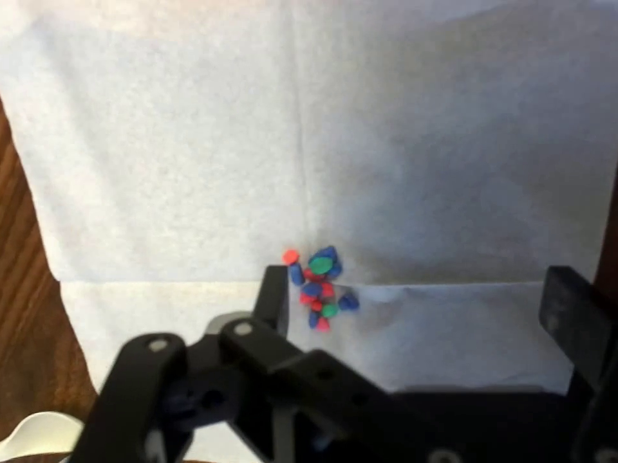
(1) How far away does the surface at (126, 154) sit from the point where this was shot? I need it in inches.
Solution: About 7.7 in from the camera.
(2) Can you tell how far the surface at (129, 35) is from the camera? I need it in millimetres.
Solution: It's roughly 177 mm from the lens.
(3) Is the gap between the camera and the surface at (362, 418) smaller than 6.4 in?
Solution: Yes
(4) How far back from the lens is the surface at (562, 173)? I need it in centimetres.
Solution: Estimated at 18.1 cm.
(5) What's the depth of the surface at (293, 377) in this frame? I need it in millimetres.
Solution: About 90 mm.
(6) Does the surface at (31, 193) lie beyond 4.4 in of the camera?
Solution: Yes
